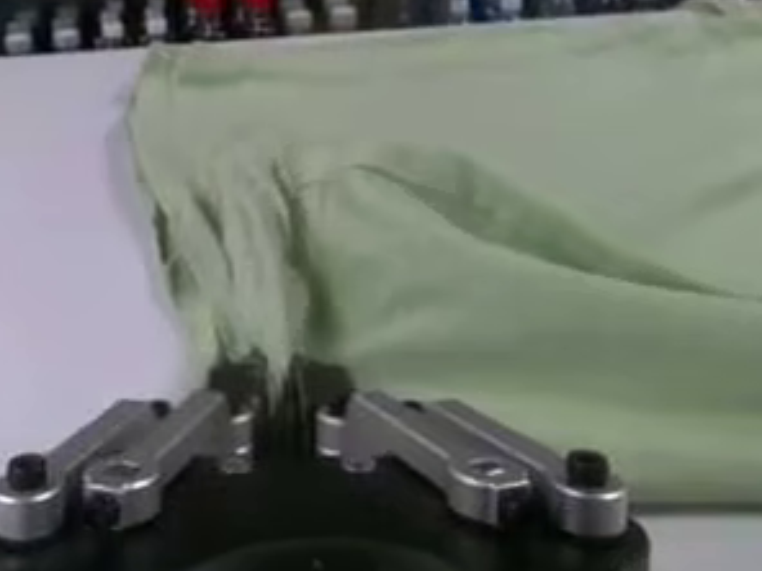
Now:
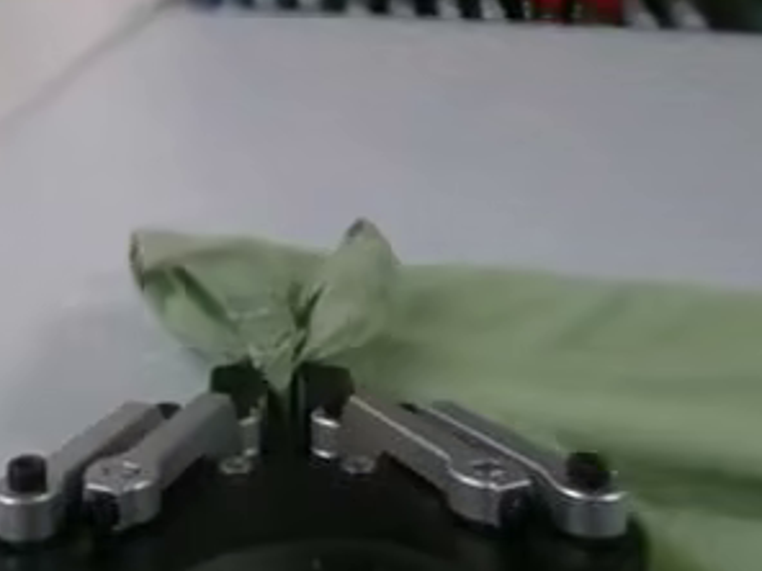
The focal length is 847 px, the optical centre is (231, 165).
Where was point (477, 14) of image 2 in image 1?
[142, 28]
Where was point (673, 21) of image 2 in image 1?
[326, 14]
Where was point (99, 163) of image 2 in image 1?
out of view
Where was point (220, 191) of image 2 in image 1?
out of view
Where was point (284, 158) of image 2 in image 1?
out of view
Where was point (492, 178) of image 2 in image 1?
out of view
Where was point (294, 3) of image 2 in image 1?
out of view
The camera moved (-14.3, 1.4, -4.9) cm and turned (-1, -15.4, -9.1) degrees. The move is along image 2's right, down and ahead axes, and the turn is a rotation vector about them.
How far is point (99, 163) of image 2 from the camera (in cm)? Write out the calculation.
In image 1: out of view, so can't triangulate
Estimated depth ≈ 38.2 cm
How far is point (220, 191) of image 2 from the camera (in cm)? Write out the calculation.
In image 1: out of view, so can't triangulate
Estimated depth ≈ 35.5 cm
